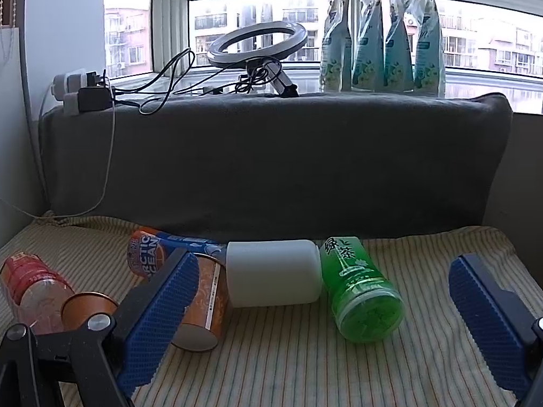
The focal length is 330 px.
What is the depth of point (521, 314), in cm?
7.1
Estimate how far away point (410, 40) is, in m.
0.610
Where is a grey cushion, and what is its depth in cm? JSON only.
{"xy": [228, 167], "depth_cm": 47.6}
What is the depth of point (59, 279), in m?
0.253
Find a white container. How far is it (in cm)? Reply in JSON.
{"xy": [266, 274], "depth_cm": 31.5}
